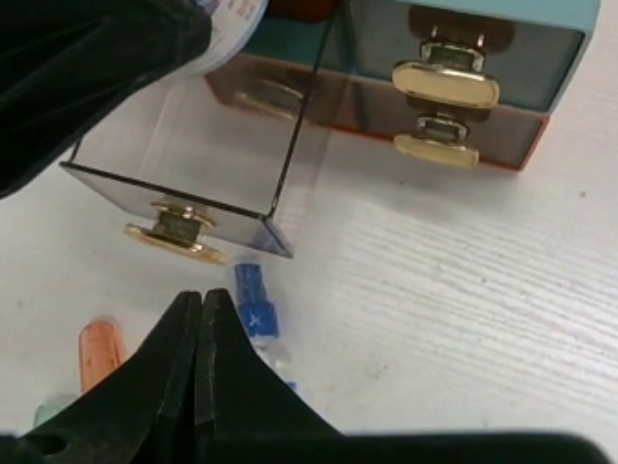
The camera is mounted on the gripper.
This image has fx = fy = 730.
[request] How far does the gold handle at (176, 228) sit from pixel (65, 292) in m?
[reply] Around 0.155m, point to point.
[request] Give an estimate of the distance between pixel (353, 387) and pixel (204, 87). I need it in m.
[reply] 0.184m
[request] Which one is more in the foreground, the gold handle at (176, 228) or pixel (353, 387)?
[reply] The gold handle at (176, 228), I think.
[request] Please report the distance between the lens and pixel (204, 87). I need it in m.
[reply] Looks like 0.408m.
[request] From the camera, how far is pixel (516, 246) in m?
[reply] I'd estimate 0.366m.
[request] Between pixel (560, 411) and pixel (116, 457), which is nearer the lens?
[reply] Pixel (116, 457) sits closer.
